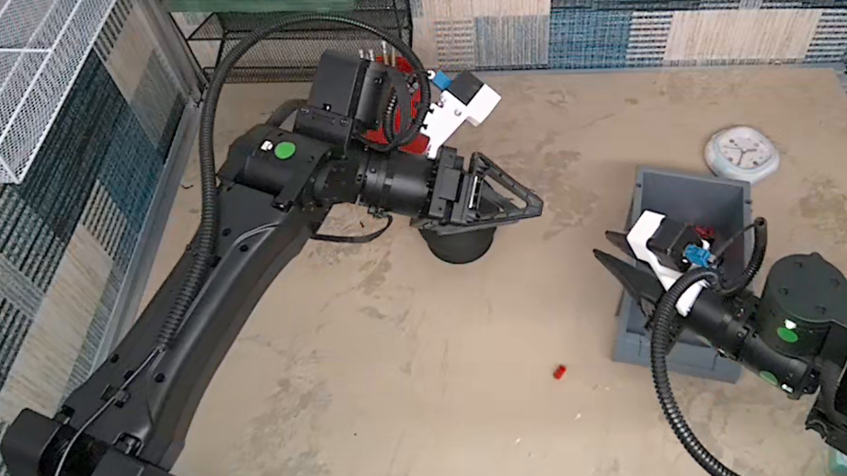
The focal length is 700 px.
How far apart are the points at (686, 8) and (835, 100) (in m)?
0.306
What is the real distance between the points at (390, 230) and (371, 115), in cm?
10.2
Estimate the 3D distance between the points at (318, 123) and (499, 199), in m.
0.195
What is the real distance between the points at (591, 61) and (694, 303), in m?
0.735
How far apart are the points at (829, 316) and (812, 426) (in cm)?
9.9
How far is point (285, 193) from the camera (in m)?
0.496
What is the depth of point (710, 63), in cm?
127.2
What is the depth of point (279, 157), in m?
0.514
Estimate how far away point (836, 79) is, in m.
1.234
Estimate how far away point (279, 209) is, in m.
0.490
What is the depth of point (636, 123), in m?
1.168
